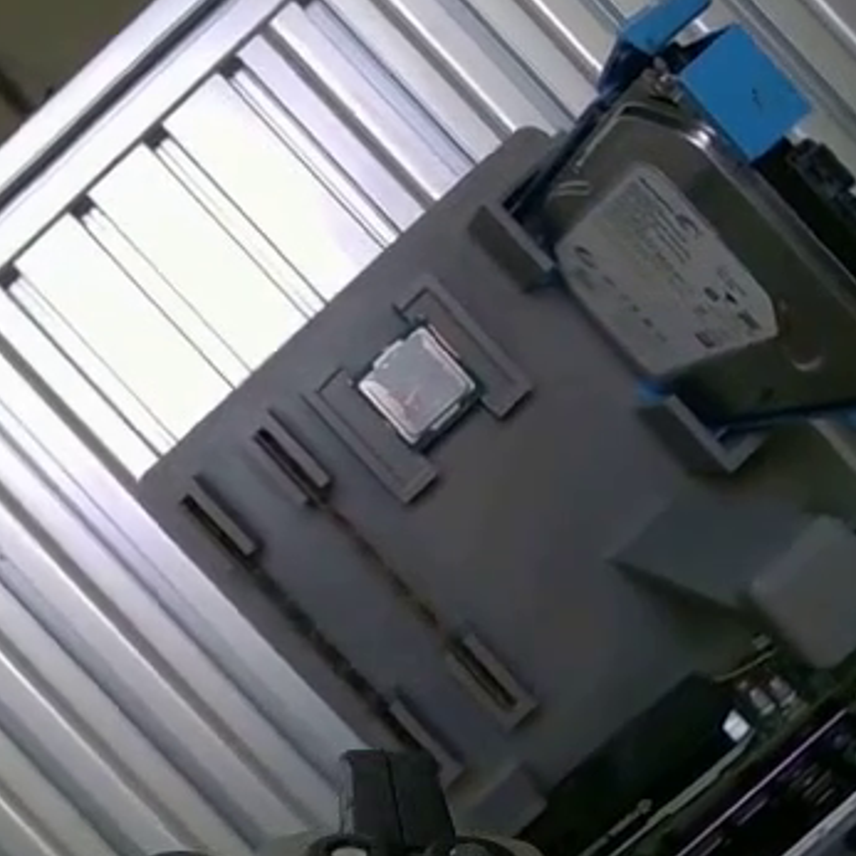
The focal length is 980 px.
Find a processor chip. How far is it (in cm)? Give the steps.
Pixel: (411, 384)
Edge pixels: (385, 349), (449, 421)
Apparent span = sqrt((449 - 385)**2 + (421 - 349)**2) = 96 px
Actual span ~ 3.5 cm
Depth = focal length * actual span / apparent span = 980 * 3.5 / 96 = 35.7 cm
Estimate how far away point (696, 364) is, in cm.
31.8
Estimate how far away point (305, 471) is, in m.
0.351
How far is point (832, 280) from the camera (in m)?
0.225
